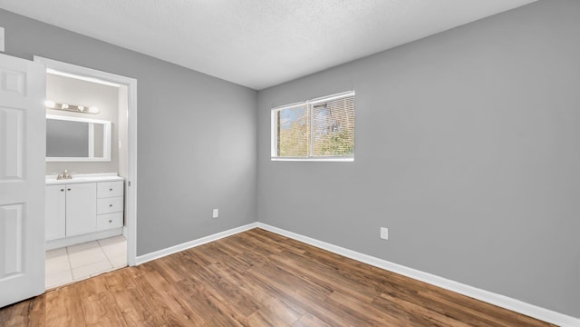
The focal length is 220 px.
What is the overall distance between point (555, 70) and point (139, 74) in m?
3.89

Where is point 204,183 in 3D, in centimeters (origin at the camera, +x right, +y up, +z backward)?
(-126, -30, -324)

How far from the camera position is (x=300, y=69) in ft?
9.91

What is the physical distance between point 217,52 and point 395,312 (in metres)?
3.12

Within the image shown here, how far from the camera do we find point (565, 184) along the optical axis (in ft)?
5.34

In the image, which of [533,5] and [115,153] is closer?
[533,5]

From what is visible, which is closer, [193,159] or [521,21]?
[521,21]

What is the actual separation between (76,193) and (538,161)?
16.8ft

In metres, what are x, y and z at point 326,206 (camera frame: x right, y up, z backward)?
(0.50, -0.59, -3.03)

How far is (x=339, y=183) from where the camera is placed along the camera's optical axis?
2.89m

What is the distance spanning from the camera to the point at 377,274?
2.37m

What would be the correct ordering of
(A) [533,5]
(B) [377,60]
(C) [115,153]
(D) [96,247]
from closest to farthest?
(A) [533,5], (B) [377,60], (D) [96,247], (C) [115,153]

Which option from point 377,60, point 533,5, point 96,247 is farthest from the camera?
point 96,247

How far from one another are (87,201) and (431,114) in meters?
4.55

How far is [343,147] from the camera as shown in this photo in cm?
292

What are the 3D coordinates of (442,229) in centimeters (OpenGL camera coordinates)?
(148, -64, -214)

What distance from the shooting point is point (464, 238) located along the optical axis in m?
2.03

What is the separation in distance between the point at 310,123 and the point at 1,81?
303 cm

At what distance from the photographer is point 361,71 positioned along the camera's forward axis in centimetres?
269

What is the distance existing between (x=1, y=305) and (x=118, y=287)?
756mm

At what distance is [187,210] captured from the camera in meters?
3.05

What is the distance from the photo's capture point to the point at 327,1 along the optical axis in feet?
5.67

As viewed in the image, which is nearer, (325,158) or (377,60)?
(377,60)
